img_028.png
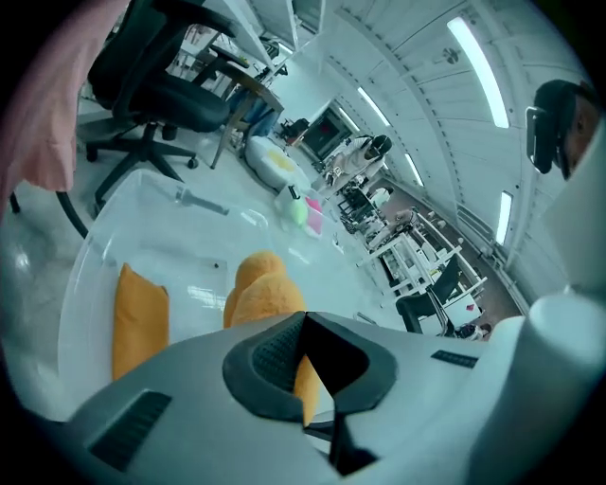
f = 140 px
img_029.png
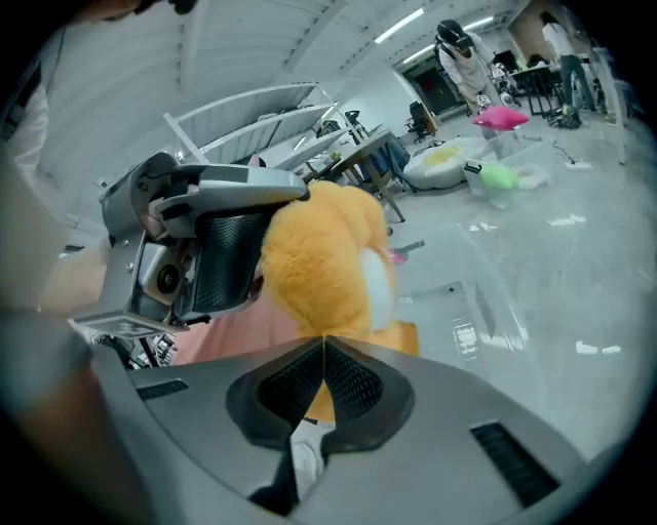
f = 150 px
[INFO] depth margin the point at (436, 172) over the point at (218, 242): 0.91 m
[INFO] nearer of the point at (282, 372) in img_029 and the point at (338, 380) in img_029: The point at (282, 372) in img_029
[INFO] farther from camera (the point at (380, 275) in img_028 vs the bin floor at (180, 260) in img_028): The point at (380, 275) in img_028
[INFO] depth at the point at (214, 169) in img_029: 0.08 m
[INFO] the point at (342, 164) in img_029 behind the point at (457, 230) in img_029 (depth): 0.60 m
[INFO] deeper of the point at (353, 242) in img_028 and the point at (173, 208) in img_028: The point at (353, 242) in img_028
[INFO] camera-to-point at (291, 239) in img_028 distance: 1.12 m
